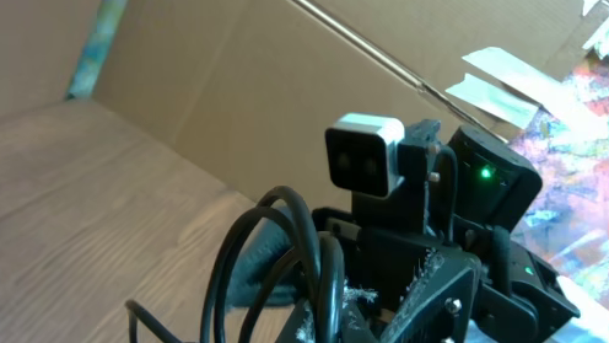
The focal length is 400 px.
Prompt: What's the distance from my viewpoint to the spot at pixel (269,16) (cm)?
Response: About 79.5 cm from the camera.

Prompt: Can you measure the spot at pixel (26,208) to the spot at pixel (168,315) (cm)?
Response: I get 26.4 cm.

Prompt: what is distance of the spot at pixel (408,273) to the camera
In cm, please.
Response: It's about 22.6 cm away.

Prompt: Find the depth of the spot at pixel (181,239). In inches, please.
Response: The camera is 28.8 in from the spot at pixel (181,239).

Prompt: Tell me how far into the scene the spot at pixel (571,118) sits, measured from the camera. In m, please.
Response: Around 0.769 m.

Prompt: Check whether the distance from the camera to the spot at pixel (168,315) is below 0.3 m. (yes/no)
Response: No

